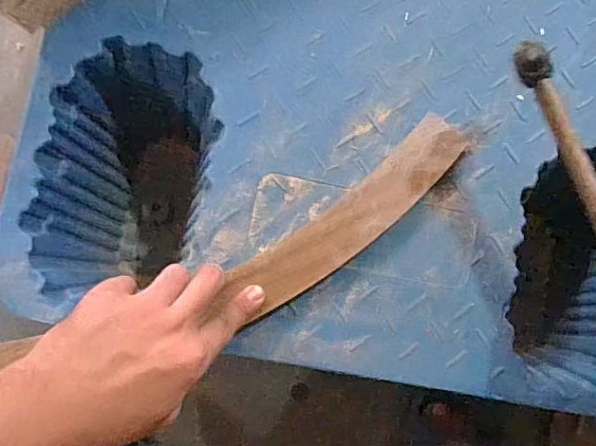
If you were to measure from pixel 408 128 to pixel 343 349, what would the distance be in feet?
0.674

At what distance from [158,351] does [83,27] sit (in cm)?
30.3

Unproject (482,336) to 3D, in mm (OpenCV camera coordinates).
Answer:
(163, 100, 465)

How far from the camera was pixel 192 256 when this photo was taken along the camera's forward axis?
1.593ft

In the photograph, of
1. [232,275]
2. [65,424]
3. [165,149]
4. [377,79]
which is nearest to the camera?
[65,424]

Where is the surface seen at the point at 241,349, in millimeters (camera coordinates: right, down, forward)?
(-46, 106, 458)

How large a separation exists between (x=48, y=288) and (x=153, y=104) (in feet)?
0.649

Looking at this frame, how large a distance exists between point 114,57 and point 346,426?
1.409 feet

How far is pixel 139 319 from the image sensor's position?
0.369 m

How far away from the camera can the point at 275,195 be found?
19.13 inches

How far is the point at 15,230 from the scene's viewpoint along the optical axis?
1.553ft

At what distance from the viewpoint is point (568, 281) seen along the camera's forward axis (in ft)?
1.905

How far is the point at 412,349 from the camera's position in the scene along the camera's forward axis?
0.462 meters

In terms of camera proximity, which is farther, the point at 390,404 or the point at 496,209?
the point at 390,404

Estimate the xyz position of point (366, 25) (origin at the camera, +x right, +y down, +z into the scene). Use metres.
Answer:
(0.065, -0.179, 0.523)

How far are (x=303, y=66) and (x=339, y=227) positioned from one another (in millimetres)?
152

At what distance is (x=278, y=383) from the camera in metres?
0.596

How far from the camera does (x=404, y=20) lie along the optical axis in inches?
20.59

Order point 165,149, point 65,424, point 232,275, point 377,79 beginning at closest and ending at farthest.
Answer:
point 65,424
point 232,275
point 377,79
point 165,149

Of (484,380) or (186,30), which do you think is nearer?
(484,380)

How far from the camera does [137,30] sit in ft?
1.698

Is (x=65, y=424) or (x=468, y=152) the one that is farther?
(x=468, y=152)

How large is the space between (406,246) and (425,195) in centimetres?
4.8
